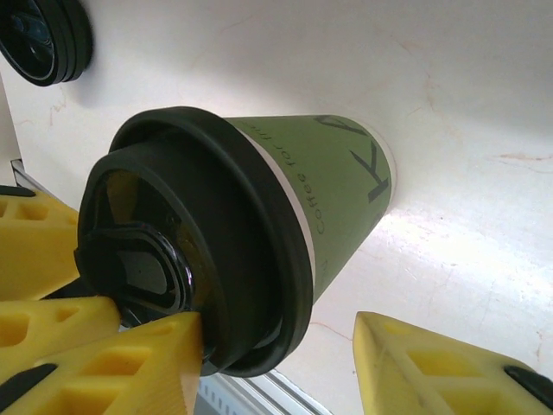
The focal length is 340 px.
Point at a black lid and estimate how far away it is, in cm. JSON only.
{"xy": [208, 183], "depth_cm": 8.2}
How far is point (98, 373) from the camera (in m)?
0.068
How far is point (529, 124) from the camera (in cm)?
13.0
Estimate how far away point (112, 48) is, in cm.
28.9
